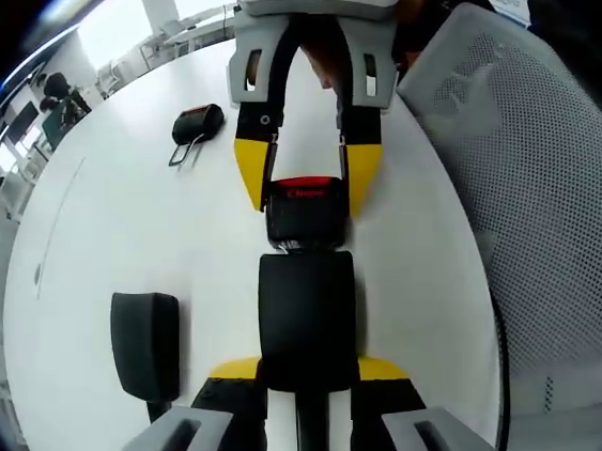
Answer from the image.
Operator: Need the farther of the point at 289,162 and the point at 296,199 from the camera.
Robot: The point at 289,162
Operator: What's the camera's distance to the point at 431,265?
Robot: 135 mm
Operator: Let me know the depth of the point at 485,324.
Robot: 109 mm
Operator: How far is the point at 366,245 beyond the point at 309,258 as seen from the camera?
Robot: 35 mm
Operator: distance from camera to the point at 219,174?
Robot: 188 mm
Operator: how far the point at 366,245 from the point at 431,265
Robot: 49 mm
